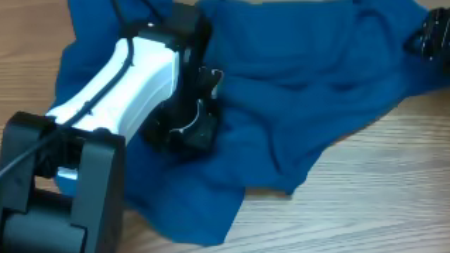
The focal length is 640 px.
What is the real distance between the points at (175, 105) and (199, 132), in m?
0.084
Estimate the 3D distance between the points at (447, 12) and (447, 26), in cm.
2.1
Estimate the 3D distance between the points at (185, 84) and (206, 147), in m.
0.123
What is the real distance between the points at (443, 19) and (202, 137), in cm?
35.0
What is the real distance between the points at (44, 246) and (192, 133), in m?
0.344
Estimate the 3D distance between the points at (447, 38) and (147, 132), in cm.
40.7
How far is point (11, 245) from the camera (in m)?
0.513
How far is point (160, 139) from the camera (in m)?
0.835
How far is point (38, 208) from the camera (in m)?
0.516
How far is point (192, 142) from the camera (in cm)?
83.0
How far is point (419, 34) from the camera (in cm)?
89.2
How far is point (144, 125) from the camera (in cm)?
84.7
